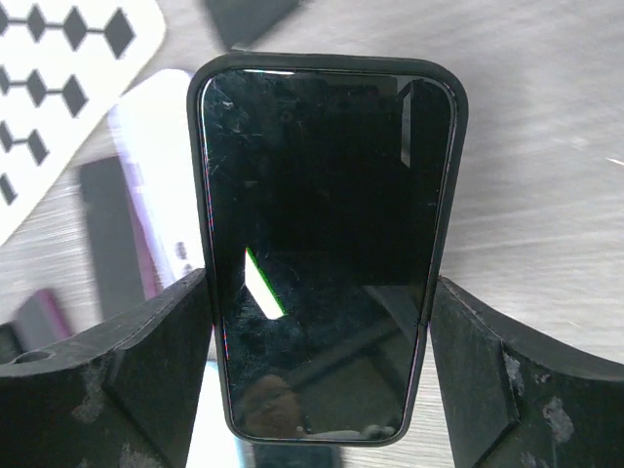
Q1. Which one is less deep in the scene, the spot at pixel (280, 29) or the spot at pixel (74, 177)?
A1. the spot at pixel (280, 29)

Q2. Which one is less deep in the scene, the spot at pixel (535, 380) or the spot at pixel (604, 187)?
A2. the spot at pixel (535, 380)

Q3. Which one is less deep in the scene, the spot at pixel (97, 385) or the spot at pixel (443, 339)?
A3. the spot at pixel (97, 385)

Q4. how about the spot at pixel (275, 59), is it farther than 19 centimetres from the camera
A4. no

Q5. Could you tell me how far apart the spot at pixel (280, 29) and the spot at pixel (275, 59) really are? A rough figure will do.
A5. around 17 centimetres

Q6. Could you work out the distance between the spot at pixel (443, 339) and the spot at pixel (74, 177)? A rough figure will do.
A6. around 36 centimetres

